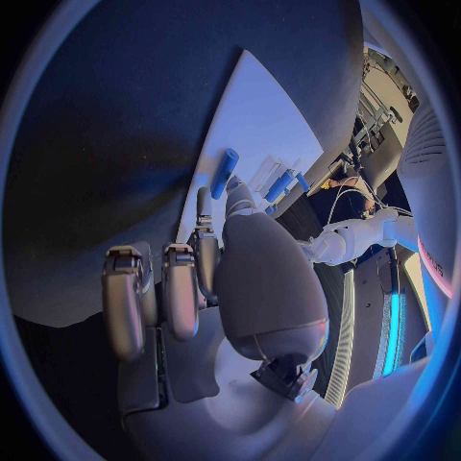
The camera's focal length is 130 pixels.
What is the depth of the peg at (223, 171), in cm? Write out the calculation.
Actual size ≈ 4.9 cm
Opposite edges: (213, 198), (233, 150)
Size in the image = √((233 − 213)² + (198 − 150)²) = 52 px
Depth = focal length × actual size / size in the image = 130 × 4.9 / 52 = 12.2 cm
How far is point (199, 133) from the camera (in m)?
0.092
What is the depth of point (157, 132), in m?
0.070
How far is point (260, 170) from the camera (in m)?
0.187
